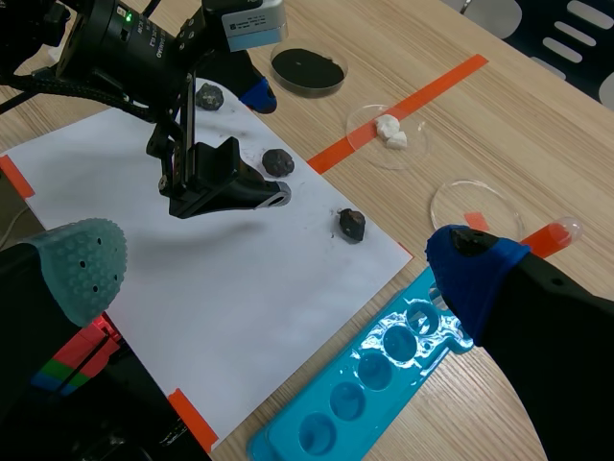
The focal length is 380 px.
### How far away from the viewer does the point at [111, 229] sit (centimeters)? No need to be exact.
10 centimeters

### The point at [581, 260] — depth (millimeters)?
359 millimeters

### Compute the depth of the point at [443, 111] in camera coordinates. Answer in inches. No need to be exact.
17 inches

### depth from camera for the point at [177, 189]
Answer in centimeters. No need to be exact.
23 centimeters

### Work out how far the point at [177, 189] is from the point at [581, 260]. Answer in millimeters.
371 millimeters

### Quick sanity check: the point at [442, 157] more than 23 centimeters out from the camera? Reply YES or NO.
YES

